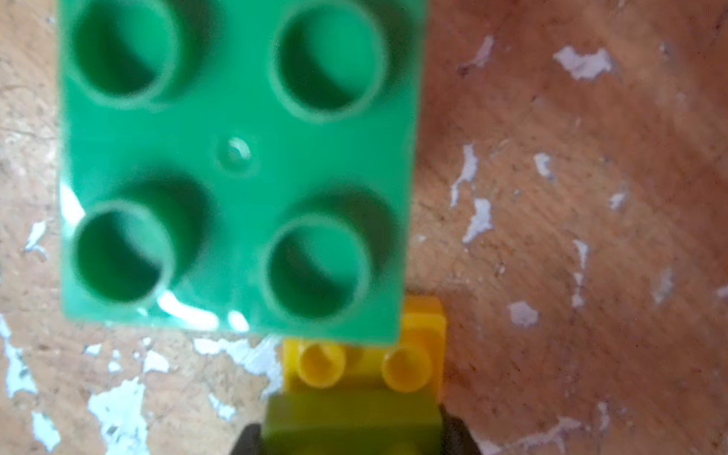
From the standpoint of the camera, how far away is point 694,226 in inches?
3.98

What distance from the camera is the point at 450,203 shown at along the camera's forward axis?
10.0cm

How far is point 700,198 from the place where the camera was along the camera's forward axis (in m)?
0.100

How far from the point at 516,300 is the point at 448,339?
0.016 meters

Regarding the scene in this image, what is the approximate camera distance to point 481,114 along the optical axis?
95 millimetres

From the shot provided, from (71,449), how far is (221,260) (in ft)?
0.252

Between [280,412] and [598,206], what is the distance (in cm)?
7.0

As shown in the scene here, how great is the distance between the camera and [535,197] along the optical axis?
3.92 inches

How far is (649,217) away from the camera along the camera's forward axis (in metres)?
0.101

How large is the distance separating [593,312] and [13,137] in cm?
12.2

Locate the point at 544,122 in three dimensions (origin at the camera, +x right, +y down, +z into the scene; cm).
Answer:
(3.5, -1.9, 9.6)

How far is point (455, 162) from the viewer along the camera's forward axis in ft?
0.321

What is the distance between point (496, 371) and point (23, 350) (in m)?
0.101

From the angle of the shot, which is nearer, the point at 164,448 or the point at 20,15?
the point at 20,15

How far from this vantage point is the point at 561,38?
92mm

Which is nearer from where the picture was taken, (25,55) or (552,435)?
(25,55)

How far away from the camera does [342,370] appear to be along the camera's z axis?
9.1cm

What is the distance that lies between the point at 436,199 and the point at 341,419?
0.042m

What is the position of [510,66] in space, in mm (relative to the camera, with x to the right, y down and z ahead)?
(28, -29, 93)

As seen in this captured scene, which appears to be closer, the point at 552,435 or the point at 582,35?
the point at 582,35

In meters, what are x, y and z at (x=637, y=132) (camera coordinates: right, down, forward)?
(0.053, -0.018, 0.096)
